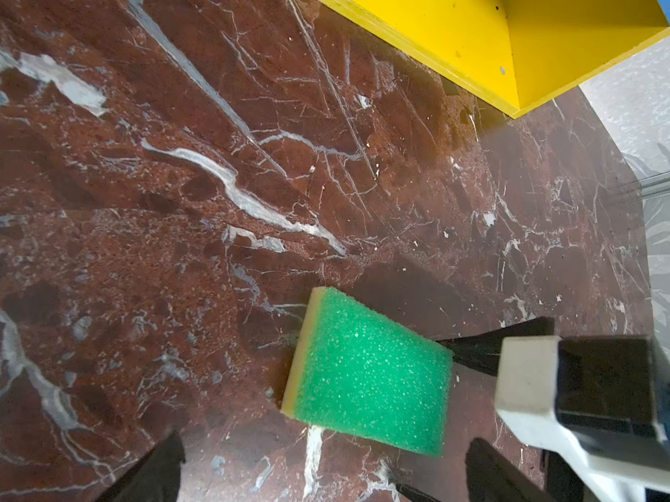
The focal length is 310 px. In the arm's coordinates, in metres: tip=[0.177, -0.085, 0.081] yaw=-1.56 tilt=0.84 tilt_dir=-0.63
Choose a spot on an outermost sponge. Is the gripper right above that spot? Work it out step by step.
Outermost sponge: at (369, 379)
Spot straight below the gripper: (233, 411)
Offset right in the picture ≈ 0.070 m
Offset up in the picture ≈ 0.012 m
Picture right, in the arm's axes = (cos(yaw), sin(yaw)) = (cos(-1.56), sin(-1.56)) = (0.011, -1.000)
Picture up, in the arm's axes = (-sin(yaw), cos(yaw)) = (1.000, 0.011)
Move = offset right × picture right + offset up × picture up = 0.070 × (0.011, -1.000) + 0.012 × (1.000, 0.011) = (0.013, -0.070) m
Target = tip + move = (0.177, -0.085) + (0.013, -0.070) = (0.190, -0.155) m
Distance to move = √(0.013² + (-0.070)²) = 0.071 m
Lined up (within 0.02 m)? 0.071 ≥ 0.02, so no
